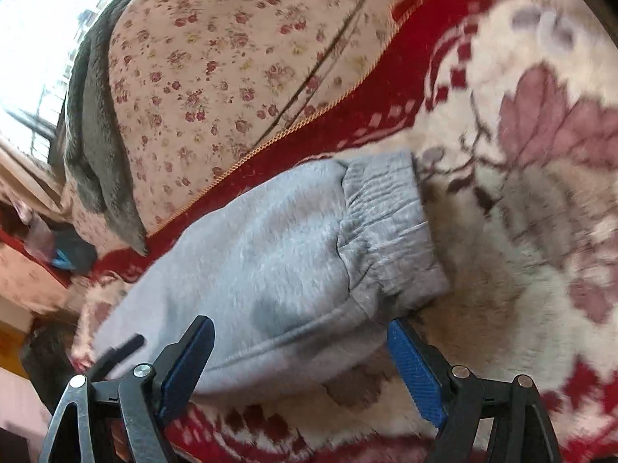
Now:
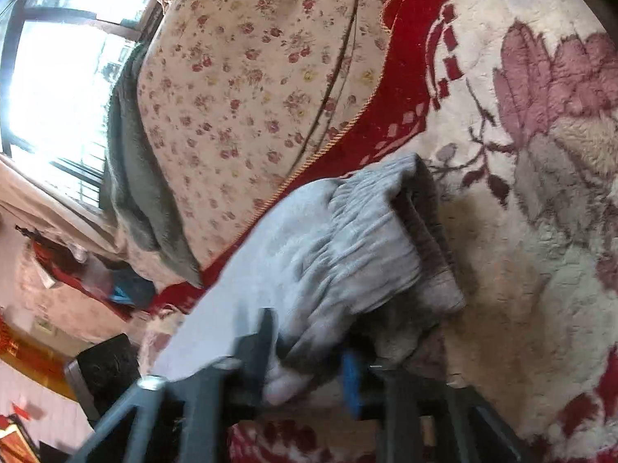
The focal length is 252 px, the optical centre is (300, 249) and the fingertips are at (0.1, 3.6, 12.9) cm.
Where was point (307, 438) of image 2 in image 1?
[277, 426]
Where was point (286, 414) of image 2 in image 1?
[253, 401]
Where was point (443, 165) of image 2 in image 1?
[430, 166]
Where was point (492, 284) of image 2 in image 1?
[470, 286]
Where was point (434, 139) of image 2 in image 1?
[422, 139]
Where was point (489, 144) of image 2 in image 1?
[480, 158]
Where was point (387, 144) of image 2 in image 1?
[368, 132]
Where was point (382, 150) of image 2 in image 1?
[362, 137]
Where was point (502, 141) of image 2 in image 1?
[495, 158]
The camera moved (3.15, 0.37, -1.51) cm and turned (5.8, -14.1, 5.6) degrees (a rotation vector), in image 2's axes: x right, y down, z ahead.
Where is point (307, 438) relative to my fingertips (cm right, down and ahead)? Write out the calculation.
Same point in image 1: (277, 426)
Lens distortion: noticeable, but triangulation still works here
Without the rotation = (277, 426) rotated by (-5.8, 14.1, -5.6) degrees = (361, 469)
Shift in x = 361 - 307 = 54 px
Pixels from centre = 361 - 300 = 61 px
Depth = (focal length × move right - pixels from centre × move ahead) / shift = (252 × 3.15 - 61 × (-1.51)) / 54 = (793.8 - (-92.11)) / 54 = 885.91 / 54 = 16.4 cm
Right of the camera ≈ 0.6 cm
Down from the camera ≈ 15.6 cm
Offset = (right, down, depth) - fingertips = (0.6, 15.6, 16.4) - (0.1, 3.6, 12.9) = (0.5, 12.0, 3.5) cm
Between the fingers? no
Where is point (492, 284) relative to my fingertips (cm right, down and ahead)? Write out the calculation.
Same point in image 1: (470, 286)
Lens distortion: noticeable, but triangulation still works here
Without the rotation = (470, 286) rotated by (-5.8, 14.1, -5.6) degrees = (591, 300)
Shift in x = 591 - 492 = 99 px
Pixels from centre = 591 - 300 = 291 px
Depth = (focal length × move right - pixels from centre × move ahead) / shift = (252 × 3.15 - 291 × (-1.51)) / 99 = (793.8 - (-439.41)) / 99 = 1233.21 / 99 = 12.5 cm
Right of the camera ≈ 12.3 cm
Down from the camera ≈ 2.2 cm
Offset = (right, down, depth) - fingertips = (12.3, 2.2, 12.5) - (0.1, 3.6, 12.9) = (12.2, -1.4, -0.4) cm
Between the fingers? no
